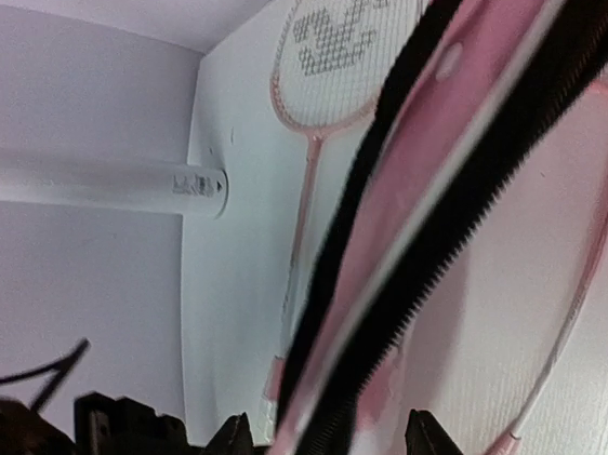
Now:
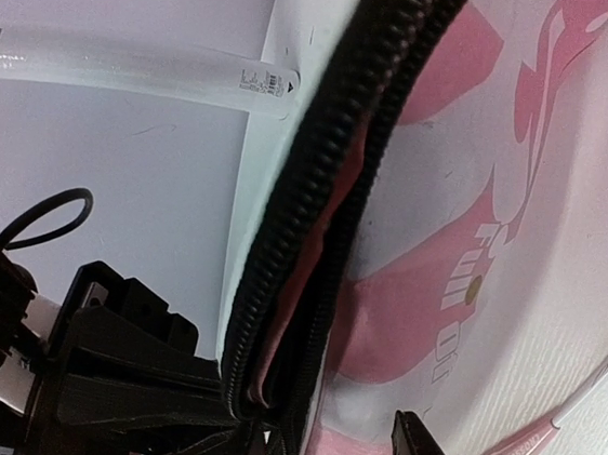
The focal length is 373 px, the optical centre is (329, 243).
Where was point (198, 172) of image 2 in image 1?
[143, 277]
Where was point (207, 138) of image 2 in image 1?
[146, 243]
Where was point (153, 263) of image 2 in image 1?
[112, 370]
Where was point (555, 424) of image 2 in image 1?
[515, 435]
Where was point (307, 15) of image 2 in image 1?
[226, 115]
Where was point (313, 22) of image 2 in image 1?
[232, 121]
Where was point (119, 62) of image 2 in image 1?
[61, 177]
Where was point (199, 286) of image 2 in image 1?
[160, 388]
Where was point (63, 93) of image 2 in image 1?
[6, 209]
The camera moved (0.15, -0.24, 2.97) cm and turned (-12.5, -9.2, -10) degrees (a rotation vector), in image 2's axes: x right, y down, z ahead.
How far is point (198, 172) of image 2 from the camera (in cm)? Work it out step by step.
Match in image 1: (143, 277)
Lens distortion: too large to triangulate
Estimated depth ≈ 53.9 cm
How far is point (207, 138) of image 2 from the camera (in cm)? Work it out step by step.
Match in image 1: (146, 243)
Lens distortion: too large to triangulate
Estimated depth ≈ 53.2 cm
